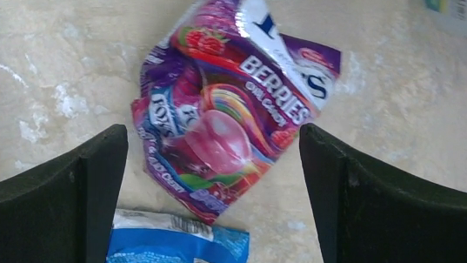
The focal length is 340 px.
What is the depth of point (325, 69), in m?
0.228
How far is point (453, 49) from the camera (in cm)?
27.4
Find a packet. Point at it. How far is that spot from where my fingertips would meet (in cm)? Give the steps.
Where the fingertips would meet: pixel (212, 130), depth: about 15.0 cm
Packet: pixel (231, 87), depth: about 18.5 cm
Forward = object depth - fingertip depth = 18.5 - 15.0 = 3.5 cm
Right of the fingertips: about 1.0 cm
Down from the fingertips: about -1.9 cm
Straight-line distance = sqrt(forward^2 + right^2 + down^2) = sqrt(3.5^2 + 1.0^2 + (-1.9)^2) = 4.1 cm
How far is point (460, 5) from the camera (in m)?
0.233
